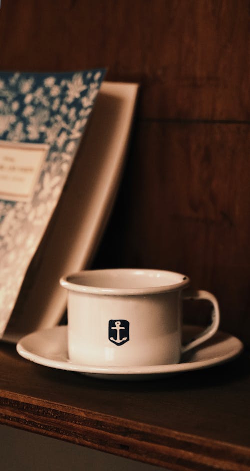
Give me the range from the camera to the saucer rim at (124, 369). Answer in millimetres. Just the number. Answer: 546
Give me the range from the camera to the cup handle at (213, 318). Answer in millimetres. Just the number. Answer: 609
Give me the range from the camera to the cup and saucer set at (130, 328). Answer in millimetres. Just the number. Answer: 563
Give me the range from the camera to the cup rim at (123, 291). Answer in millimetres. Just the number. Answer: 556
